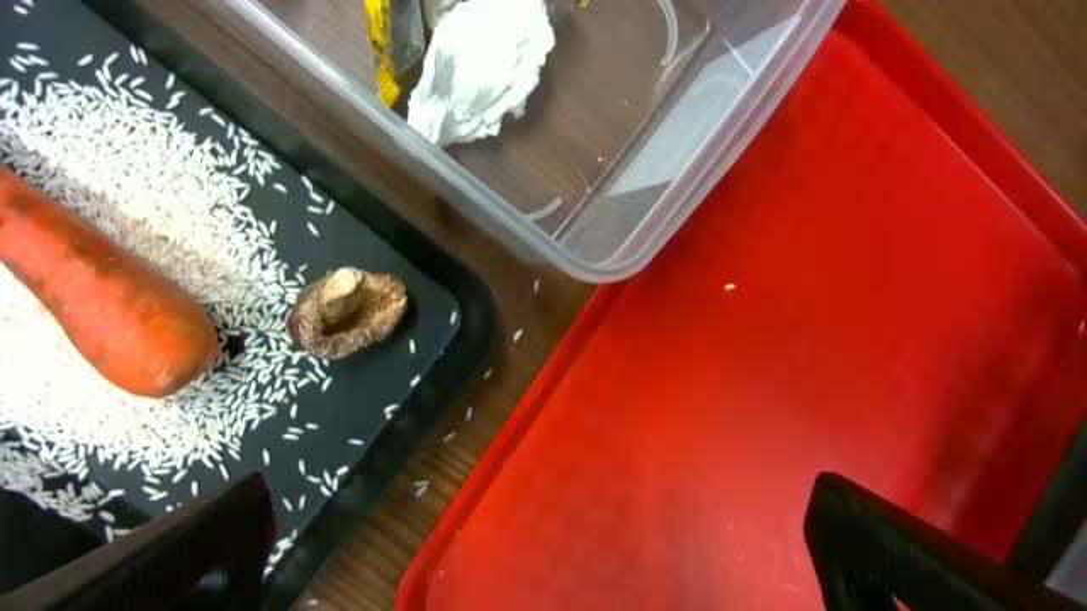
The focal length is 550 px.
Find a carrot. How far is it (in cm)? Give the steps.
Pixel: (138, 328)
Edges: (62, 326), (119, 246)
Span in the image = √((119 − 62)² + (326 − 246)²) = 98 px
True span ≈ 3.3 cm
Depth = focal length × true span / span in the image = 550 × 3.3 / 98 = 18.5 cm
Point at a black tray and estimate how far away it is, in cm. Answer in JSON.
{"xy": [379, 243], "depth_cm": 24.3}
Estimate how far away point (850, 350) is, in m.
0.307
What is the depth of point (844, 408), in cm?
30.7
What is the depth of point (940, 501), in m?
0.326
